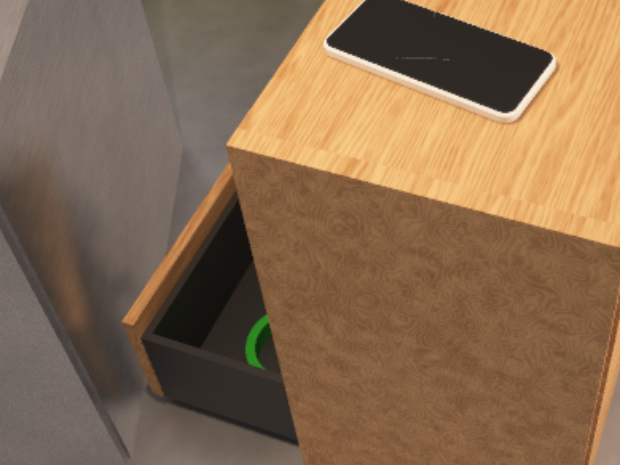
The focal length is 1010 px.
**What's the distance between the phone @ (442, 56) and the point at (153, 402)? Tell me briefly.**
Just about 55.3 cm.

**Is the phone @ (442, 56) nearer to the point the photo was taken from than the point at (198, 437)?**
Yes

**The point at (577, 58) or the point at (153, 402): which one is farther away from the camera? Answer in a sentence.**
The more distant is the point at (153, 402).

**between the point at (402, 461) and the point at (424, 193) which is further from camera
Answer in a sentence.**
The more distant is the point at (402, 461).

